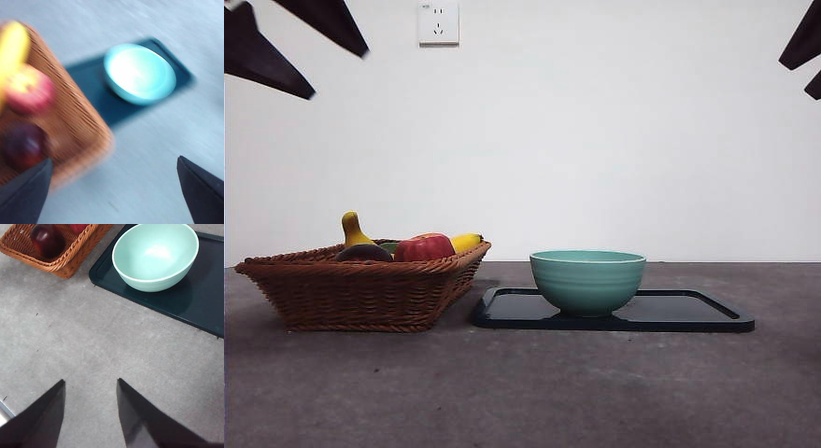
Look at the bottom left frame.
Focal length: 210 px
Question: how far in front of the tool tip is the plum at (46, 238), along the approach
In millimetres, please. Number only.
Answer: 335

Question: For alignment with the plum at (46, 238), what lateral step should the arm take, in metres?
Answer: left: 0.082

